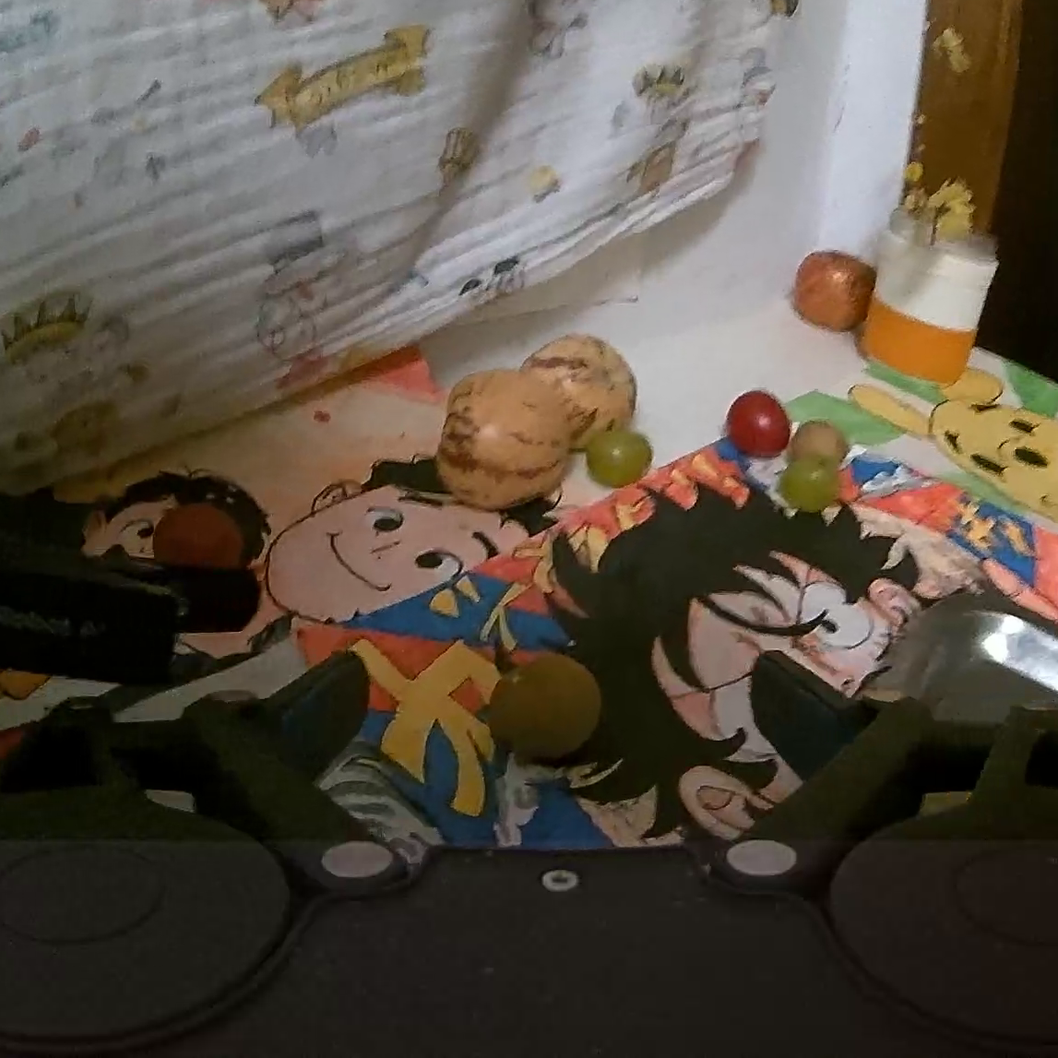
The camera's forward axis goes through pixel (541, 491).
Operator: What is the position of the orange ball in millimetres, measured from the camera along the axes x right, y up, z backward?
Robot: (207, 153, -477)
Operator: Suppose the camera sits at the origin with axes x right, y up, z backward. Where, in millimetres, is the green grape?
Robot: (24, 16, -289)
